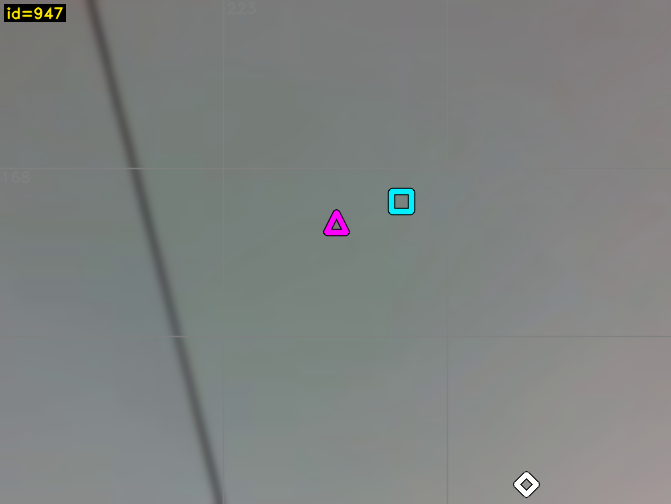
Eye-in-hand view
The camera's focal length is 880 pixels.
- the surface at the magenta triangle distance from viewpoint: 52.1 cm
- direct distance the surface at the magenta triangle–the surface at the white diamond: 19.5 cm
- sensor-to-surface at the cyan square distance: 51.2 cm
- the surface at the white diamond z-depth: 54.4 cm
